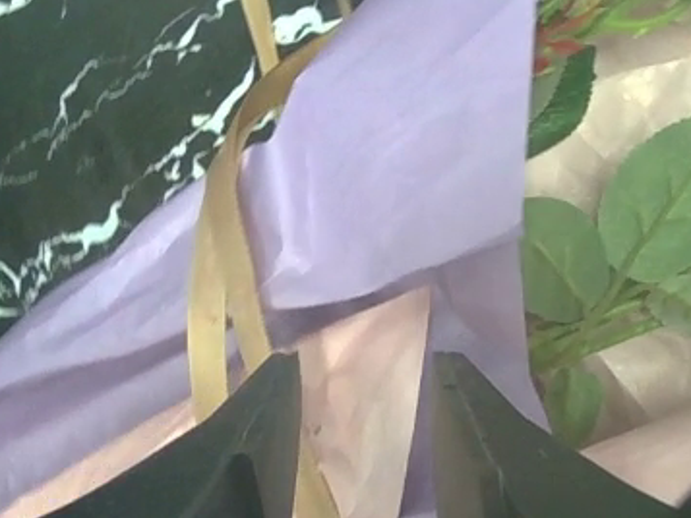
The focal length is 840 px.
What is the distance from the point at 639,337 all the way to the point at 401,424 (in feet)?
0.338

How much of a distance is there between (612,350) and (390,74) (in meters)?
0.121

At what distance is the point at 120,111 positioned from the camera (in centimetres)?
32.7

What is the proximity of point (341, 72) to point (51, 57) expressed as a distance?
0.173 metres

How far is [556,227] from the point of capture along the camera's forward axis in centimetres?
23.8

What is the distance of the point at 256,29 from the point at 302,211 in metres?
0.125

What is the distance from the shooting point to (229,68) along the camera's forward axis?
313mm

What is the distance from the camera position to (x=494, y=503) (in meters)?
0.077

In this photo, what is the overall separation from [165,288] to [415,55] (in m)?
0.093

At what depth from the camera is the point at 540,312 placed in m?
0.244

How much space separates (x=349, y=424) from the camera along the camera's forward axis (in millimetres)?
202

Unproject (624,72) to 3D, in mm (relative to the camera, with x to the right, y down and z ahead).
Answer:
(89, -60, 266)

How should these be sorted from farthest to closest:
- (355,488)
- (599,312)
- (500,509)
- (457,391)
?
1. (599,312)
2. (355,488)
3. (457,391)
4. (500,509)

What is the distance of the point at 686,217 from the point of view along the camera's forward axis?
0.226 metres

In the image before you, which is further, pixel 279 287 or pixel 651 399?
pixel 651 399

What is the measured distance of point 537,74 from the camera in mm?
254

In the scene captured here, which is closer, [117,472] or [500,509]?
[500,509]

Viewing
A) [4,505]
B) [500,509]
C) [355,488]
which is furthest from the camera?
[4,505]

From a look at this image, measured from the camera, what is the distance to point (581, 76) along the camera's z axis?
0.265 metres

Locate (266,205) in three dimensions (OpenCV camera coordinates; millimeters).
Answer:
(-20, -14, 215)

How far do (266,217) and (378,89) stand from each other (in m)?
0.043

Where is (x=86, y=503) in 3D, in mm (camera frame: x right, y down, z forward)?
(-25, 24, 83)

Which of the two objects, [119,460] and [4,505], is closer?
[119,460]
